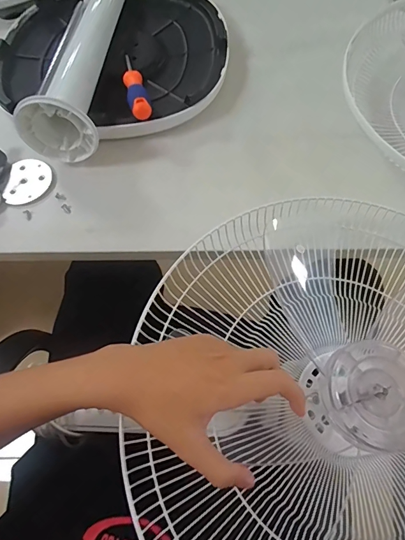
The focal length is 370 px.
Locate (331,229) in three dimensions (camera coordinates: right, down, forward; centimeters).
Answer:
(16.1, -5.1, 45.9)

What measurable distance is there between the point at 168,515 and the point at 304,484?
0.435ft

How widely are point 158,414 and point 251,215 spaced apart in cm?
24.1

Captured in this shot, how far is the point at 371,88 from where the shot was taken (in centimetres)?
62.0

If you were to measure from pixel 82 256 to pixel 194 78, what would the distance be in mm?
362

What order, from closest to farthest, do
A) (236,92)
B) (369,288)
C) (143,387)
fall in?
(143,387), (369,288), (236,92)

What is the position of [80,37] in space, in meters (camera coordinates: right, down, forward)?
(-0.206, -0.391, 0.620)

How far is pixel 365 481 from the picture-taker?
364 millimetres

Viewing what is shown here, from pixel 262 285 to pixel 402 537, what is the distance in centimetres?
26.8

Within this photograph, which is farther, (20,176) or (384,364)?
(20,176)

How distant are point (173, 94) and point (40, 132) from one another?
225mm

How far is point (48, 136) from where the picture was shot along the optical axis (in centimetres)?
53.6

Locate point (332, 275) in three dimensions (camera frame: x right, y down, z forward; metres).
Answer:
(0.160, 0.006, 0.455)

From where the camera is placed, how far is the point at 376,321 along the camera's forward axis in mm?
437

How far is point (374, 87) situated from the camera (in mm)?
625

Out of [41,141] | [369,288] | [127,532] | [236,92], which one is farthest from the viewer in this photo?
[236,92]

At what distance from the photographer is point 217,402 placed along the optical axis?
289mm

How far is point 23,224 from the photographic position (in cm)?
53.1

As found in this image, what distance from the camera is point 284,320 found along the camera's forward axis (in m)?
0.425

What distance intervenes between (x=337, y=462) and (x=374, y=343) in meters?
0.128

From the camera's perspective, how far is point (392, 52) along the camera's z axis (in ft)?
2.092

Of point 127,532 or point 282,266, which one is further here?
point 282,266

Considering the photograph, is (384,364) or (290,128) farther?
(290,128)
